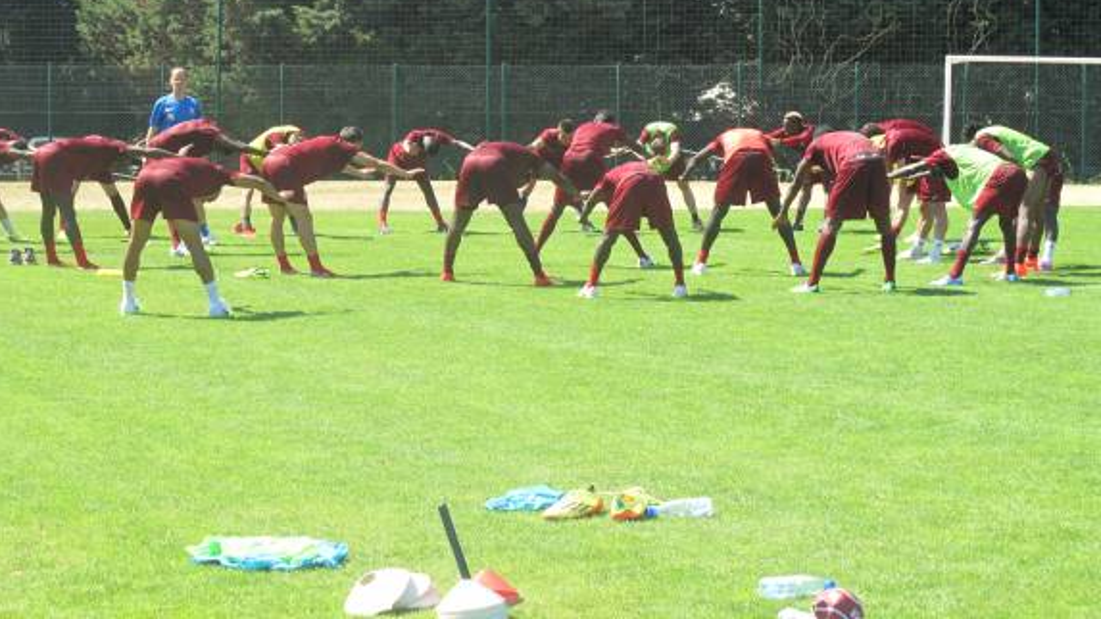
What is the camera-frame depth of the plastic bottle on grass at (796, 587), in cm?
784.0
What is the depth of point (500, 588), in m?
7.63
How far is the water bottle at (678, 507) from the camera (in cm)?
941.4
